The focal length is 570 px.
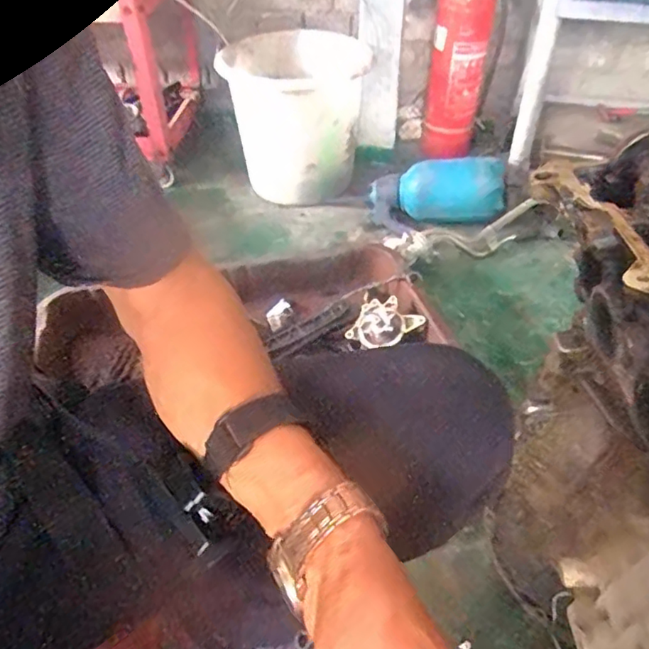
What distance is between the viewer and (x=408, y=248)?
109.1 cm

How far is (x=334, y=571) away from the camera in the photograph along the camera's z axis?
0.844 feet

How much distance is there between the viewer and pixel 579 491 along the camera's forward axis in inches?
20.08

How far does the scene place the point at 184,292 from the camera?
0.361 m

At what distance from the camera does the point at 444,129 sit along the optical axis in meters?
1.465

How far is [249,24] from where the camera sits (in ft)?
4.854

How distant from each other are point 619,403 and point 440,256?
75.7cm

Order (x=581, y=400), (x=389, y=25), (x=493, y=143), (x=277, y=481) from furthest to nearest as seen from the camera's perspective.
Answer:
(x=493, y=143), (x=389, y=25), (x=581, y=400), (x=277, y=481)

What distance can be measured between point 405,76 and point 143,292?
4.435 ft

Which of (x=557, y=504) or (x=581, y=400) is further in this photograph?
(x=557, y=504)

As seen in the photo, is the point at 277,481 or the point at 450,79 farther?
the point at 450,79

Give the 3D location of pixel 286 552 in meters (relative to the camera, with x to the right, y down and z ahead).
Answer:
(-0.019, 0.116, 0.289)

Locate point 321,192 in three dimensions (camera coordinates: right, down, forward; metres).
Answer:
(-0.007, -0.308, 1.322)

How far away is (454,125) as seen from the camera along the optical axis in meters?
1.441

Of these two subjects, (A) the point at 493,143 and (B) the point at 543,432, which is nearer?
(B) the point at 543,432

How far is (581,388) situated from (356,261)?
627 mm

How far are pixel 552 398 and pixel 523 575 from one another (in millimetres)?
270

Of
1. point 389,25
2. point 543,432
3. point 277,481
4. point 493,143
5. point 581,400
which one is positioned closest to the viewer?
point 277,481

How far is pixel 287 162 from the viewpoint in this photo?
4.166ft

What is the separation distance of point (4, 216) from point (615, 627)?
49.7 centimetres

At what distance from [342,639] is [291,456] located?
9.3cm

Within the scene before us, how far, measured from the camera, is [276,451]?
12.05 inches

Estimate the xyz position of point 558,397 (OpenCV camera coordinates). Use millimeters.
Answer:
(204, 63, 495)
